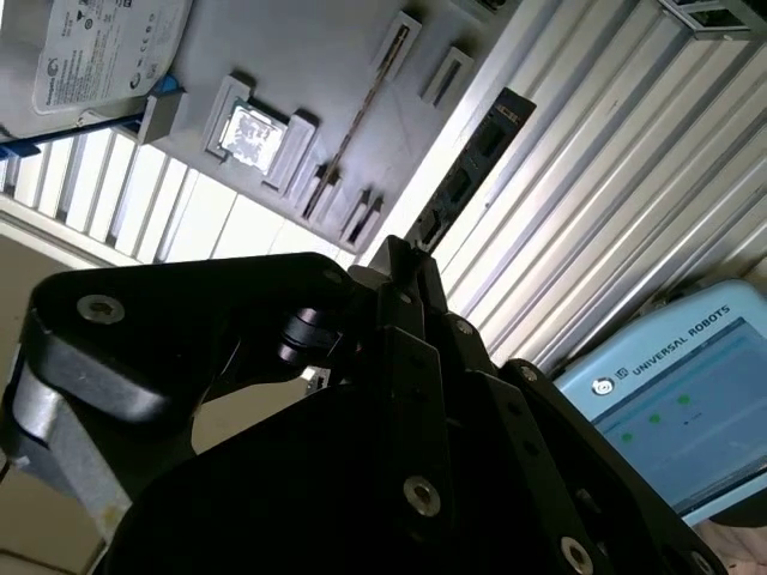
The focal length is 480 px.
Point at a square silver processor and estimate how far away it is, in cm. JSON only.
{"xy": [252, 137], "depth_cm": 31.2}
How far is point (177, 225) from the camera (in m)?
0.37
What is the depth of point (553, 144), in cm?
32.3
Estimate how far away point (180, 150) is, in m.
0.33
